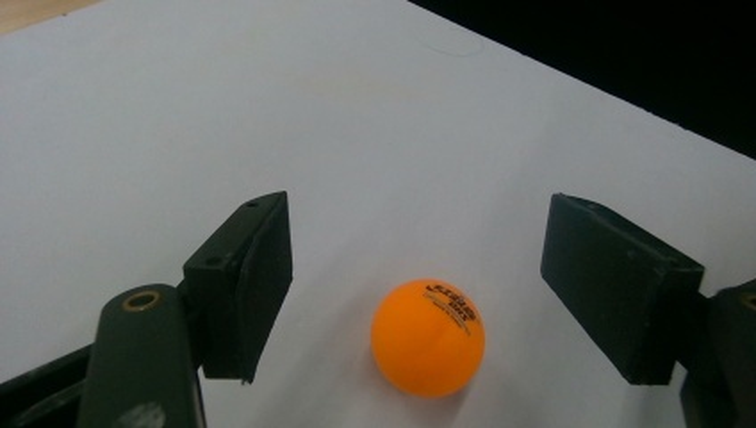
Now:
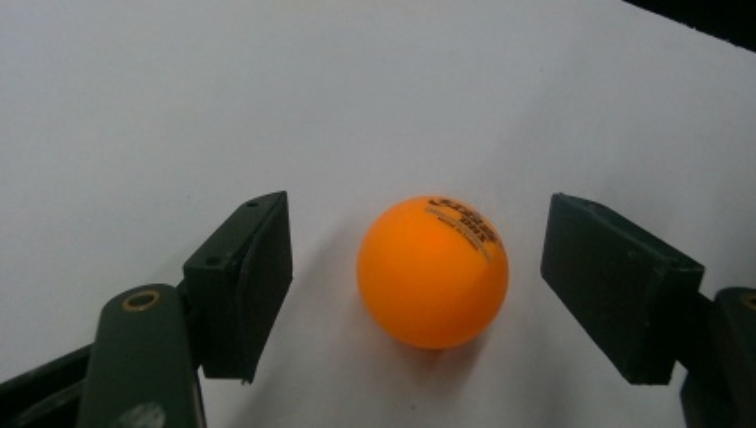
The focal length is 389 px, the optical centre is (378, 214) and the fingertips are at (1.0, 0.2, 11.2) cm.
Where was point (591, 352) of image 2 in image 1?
[553, 400]
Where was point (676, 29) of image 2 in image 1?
[636, 112]
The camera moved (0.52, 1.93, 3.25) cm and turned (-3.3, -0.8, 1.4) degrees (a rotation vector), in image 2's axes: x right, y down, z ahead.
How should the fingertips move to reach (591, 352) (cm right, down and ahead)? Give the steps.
In image 1: (553, 400)
Lens distortion: small
With the camera's turn undone = (553, 400) rotated by (3.3, 0.8, -1.4) degrees = (559, 370)
Shift in x = 559 - 591 = -32 px
Pixels from centre = 559 - 378 = 181 px
Depth = (focal length * move right - pixels from centre * move ahead) / shift = (389 * 0.52 - 181 * 3.25) / (-32) = (202.28 - 588.25) / (-32) = -385.97 / (-32) = 12.1 cm
Right of the camera = (x - centre x) * depth / focal length = (591 - 378) * 12.1 / 389 = 6.6 cm
Down from the camera = (y - centre y) * depth / focal length = (352 - 214) * 12.1 / 389 = 4.3 cm
From the fingertips = (right, down, depth) - fingertips = (6.6, 4.3, 12.1) - (1.0, 0.2, 11.2) = (5.6, 4.1, 0.9) cm
Is that point where the fingertips would close? no
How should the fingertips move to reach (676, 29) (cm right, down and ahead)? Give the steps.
In image 1: (636, 112)
Lens distortion: small
With the camera's turn undone = (636, 112) rotated by (3.3, 0.8, -1.4) degrees = (646, 80)
Shift in y = 80 - 29 = 51 px
Pixels from centre = 80 - 214 = -134 px
Depth = (focal length * move down - pixels from centre * move ahead) / shift = (389 * 1.93 - (-134) * 3.25) / 51 = (750.77 - (-435.5)) / 51 = 1186.27 / 51 = 23.3 cm
Right of the camera ~ 18.1 cm
Down from the camera ~ -11.2 cm
From the fingertips = (right, down, depth) - fingertips = (18.1, -11.2, 23.3) - (1.0, 0.2, 11.2) = (17.1, -11.4, 12.1) cm
Is that point where the fingertips would close? no
